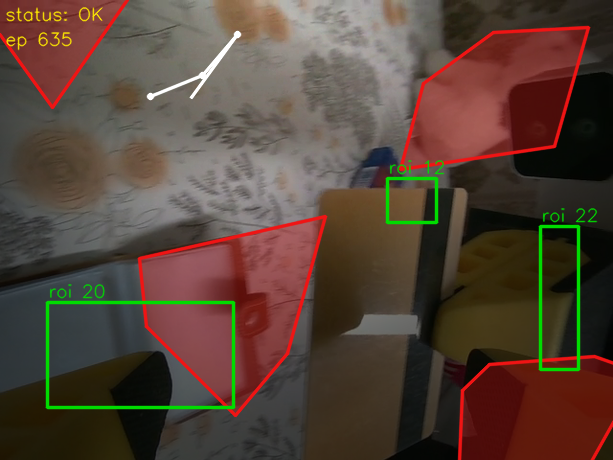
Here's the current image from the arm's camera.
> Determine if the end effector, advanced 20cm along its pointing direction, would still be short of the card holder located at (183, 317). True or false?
False
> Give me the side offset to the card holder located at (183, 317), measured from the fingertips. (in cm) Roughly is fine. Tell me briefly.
Roughly 7cm left for the card holder located at (183, 317).
